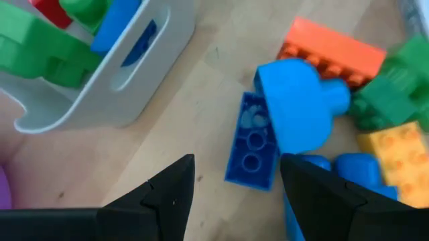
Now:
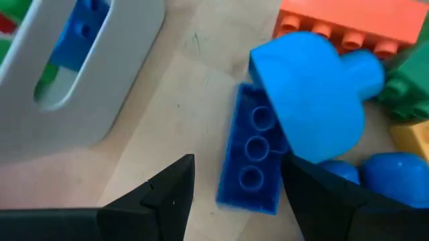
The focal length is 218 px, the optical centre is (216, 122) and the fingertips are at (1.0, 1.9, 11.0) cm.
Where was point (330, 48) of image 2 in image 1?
[315, 75]
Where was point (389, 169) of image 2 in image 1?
[354, 163]
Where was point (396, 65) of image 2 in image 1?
[360, 89]
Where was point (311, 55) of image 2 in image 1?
[302, 77]
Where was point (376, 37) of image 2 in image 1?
[350, 70]
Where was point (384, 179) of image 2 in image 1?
[351, 170]
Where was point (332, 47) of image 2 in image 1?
[317, 74]
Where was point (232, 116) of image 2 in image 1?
[238, 115]
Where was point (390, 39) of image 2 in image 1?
[359, 72]
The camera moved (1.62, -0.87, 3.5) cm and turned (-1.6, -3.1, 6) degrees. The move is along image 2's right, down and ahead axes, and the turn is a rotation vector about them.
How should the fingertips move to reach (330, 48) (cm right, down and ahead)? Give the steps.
In image 1: (315, 75)
Lens distortion: small
Corrected for the turn = (315, 75) rotated by (1.6, 3.1, -6) degrees = (324, 56)
Shift in y = 56 - 48 = 8 px, too small to triangulate
Estimated depth ≈ 9.8 cm
Right of the camera = (x - centre x) * depth / focal length = (330 - 216) * 9.8 / 218 = 5.1 cm
Down from the camera = (y - centre y) * depth / focal length = (48 - 122) * 9.8 / 218 = -3.3 cm
Offset = (right, down, depth) - fingertips = (5.1, -3.3, 9.8) - (1.0, 1.9, 11.0) = (4.1, -5.2, -1.2) cm
Between the fingers? no
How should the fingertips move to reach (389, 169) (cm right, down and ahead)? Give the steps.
In image 1: (354, 163)
Lens distortion: small
Corrected for the turn = (354, 163) rotated by (1.6, 3.1, -6) degrees = (374, 142)
Shift in y = 142 - 169 = -27 px
Pixels from centre = 142 - 122 = 20 px
Depth = (focal length * move down - pixels from centre * move ahead) / shift = (218 * (-0.87) - 20 * 3.5) / (-27) = (-189.66 - 70) / (-27) = -259.66 / (-27) = 9.6 cm
Right of the camera ≈ 7.8 cm
Down from the camera ≈ 2.1 cm
Offset = (right, down, depth) - fingertips = (7.8, 2.1, 9.6) - (1.0, 1.9, 11.0) = (6.8, 0.2, -1.4) cm
Between the fingers? no
